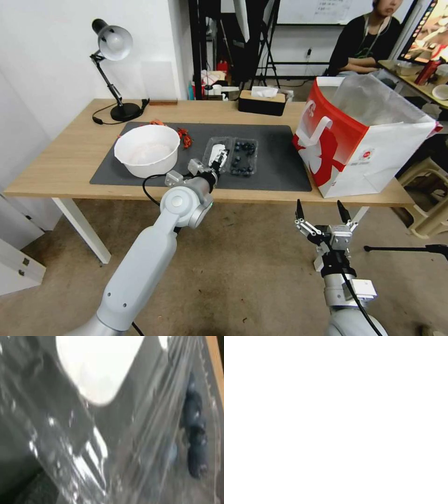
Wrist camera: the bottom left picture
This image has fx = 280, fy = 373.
Query: Point (x=7, y=388) vs point (x=195, y=404), which is nearer the lens?
Result: Point (x=7, y=388).
Query: does point (x=222, y=373) sit closer to the lens than point (x=12, y=495) does
Return a boolean.
Result: False
Query: Point (x=17, y=456) vs point (x=53, y=352), which is nearer the lens?
Result: Point (x=17, y=456).
Query: Estimate the distance that separates point (x=17, y=456) and point (x=195, y=404).
Result: 193 millimeters.
Query: Point (x=166, y=484) — depth?
Result: 214 millimeters.
